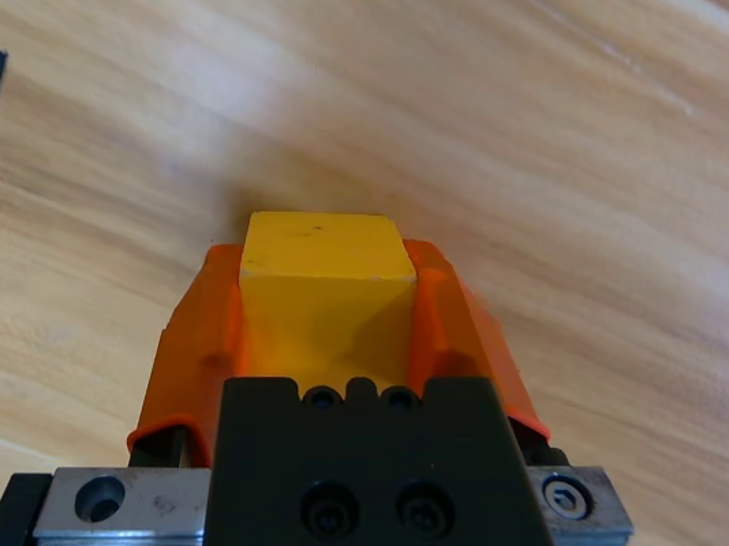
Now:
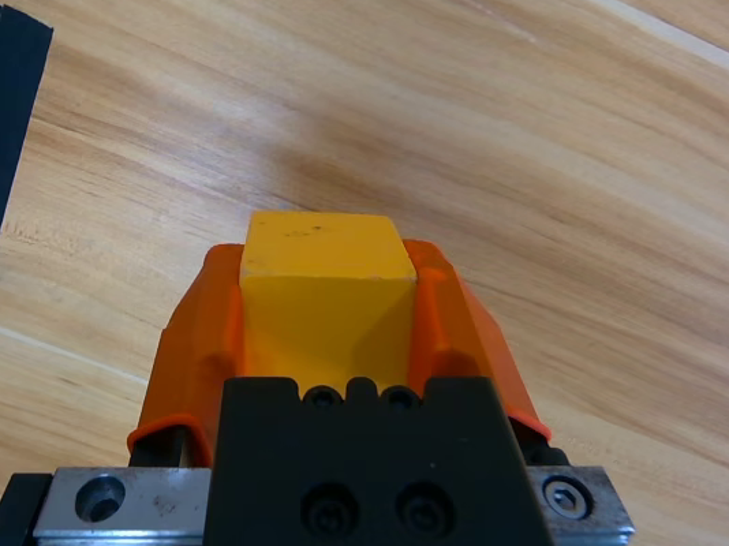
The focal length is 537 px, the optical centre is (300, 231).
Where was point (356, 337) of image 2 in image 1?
moved
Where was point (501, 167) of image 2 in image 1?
[613, 270]
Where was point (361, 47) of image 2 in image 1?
[451, 106]
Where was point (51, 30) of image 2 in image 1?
[3, 55]
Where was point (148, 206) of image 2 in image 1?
[140, 294]
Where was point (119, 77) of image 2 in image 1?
[103, 126]
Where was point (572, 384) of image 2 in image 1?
[649, 509]
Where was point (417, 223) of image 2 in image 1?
hidden
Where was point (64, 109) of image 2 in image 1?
[27, 166]
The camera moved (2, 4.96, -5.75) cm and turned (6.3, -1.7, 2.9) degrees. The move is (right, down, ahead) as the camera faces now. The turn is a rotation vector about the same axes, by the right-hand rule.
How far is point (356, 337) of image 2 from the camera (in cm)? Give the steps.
Match in image 1: it moved, so can't triangulate
Depth ≈ 12.5 cm
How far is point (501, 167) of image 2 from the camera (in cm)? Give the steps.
Match in image 1: (613, 270)
Lens distortion: small
Without the rotation = (613, 270) rotated by (-6.3, 1.7, -2.9) degrees = (642, 314)
Parallax in y = 314 - 167 = 147 px
Pixels from centre = 314 - 231 = 83 px
Depth = (focal length · move down - pixels from centre · move ahead) / parallax = (537 · 4.96 - 83 · (-5.75)) / 147 = (2663.52 - (-477.25)) / 147 = 3140.77 / 147 = 21.4 cm
